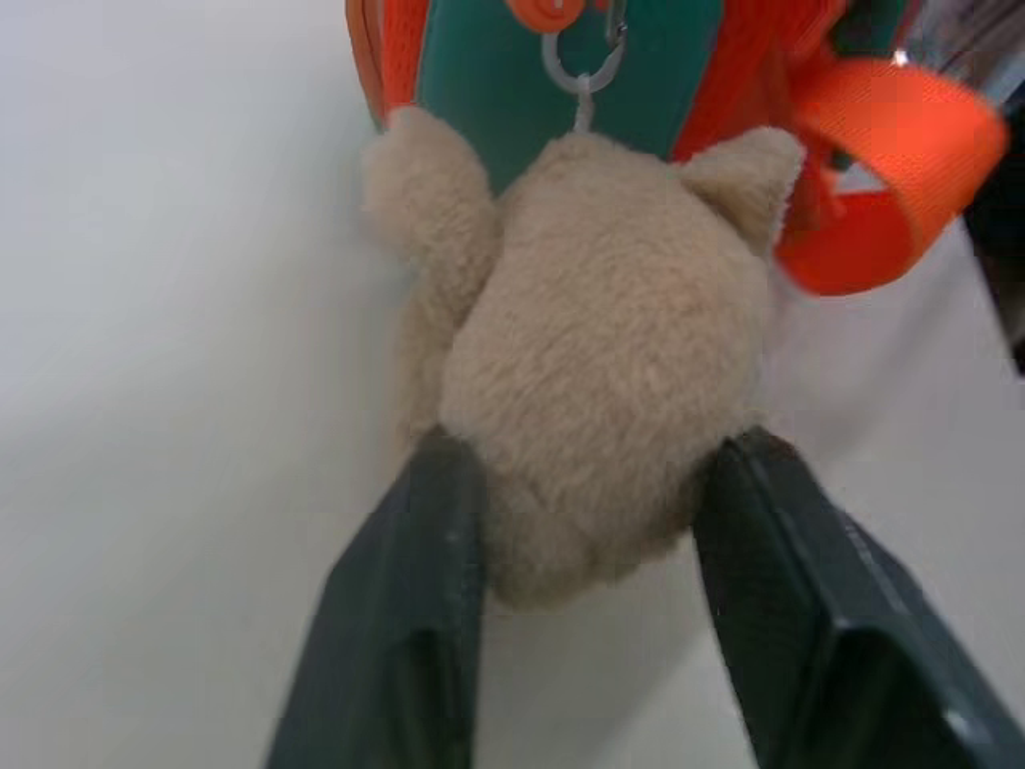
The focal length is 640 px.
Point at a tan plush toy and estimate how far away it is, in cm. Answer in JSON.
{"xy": [593, 402], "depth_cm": 8.1}
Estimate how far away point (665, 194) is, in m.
0.098
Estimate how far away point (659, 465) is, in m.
0.082
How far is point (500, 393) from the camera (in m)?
0.084
